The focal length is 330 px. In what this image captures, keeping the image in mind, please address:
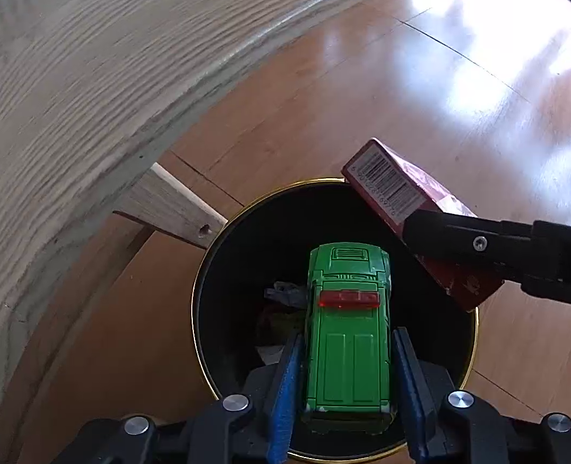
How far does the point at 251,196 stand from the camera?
574 millimetres

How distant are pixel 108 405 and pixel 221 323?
36.5 cm

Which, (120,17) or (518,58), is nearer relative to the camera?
(120,17)

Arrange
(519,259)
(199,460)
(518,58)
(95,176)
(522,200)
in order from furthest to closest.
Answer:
1. (518,58)
2. (522,200)
3. (519,259)
4. (95,176)
5. (199,460)

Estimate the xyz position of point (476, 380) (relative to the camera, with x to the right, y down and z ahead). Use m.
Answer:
(0.315, 0.250, 0.452)

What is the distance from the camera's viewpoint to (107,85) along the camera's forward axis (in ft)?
0.290

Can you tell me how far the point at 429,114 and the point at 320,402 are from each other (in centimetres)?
75.1

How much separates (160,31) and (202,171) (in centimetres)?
50.5

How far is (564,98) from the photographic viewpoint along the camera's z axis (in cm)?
81.4

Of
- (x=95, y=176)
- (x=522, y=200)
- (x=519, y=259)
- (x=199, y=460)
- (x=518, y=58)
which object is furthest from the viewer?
(x=518, y=58)

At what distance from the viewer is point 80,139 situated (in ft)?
0.261

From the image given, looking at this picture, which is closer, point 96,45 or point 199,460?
point 199,460

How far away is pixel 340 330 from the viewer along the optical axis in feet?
0.340

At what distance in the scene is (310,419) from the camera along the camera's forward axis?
89mm

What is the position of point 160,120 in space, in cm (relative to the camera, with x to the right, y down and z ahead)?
(-3.6, -3.1, 8.4)

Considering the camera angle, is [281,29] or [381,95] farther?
[381,95]

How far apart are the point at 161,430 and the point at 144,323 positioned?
18.84 inches

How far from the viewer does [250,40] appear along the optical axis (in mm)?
97

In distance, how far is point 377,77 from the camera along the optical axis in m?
0.730

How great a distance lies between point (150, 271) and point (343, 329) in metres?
0.493

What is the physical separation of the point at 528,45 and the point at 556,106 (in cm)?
41.9

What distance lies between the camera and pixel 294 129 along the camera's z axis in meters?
0.642

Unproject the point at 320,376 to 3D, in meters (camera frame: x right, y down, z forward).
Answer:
(0.010, 0.044, 0.094)
